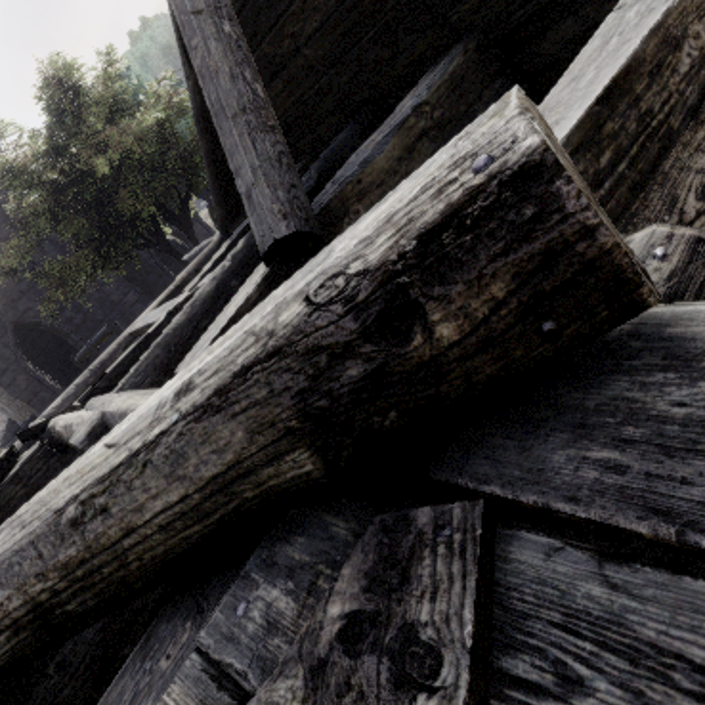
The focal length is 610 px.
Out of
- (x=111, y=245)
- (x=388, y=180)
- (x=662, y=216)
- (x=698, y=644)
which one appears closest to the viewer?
(x=698, y=644)

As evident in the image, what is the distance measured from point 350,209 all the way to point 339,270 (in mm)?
3619

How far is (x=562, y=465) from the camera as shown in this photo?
1.04m

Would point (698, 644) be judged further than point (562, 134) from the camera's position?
No

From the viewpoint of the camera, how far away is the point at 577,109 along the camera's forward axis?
2.26m

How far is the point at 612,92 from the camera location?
2.30 m

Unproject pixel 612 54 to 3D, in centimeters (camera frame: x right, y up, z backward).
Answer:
(105, 119, -254)

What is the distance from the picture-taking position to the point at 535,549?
0.99 metres

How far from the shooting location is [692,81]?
2593 millimetres

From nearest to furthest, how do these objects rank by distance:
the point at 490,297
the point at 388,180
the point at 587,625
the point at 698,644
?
the point at 698,644, the point at 587,625, the point at 490,297, the point at 388,180

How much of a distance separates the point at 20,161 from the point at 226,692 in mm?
17066

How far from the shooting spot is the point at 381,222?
1117 mm

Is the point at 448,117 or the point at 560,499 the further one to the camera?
the point at 448,117

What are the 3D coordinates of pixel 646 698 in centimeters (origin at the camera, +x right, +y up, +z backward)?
(38, -44, -75)

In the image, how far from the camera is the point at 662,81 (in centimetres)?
247

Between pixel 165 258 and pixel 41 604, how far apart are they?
2966cm

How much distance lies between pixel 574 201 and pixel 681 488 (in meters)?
0.45

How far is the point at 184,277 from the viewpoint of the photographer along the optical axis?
10171mm

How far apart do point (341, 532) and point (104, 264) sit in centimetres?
1839

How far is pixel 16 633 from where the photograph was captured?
1739 millimetres

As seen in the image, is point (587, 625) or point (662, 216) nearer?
point (587, 625)

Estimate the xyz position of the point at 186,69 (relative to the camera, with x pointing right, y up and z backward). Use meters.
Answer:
(-2.09, 3.54, -8.04)

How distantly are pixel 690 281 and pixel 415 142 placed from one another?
396cm
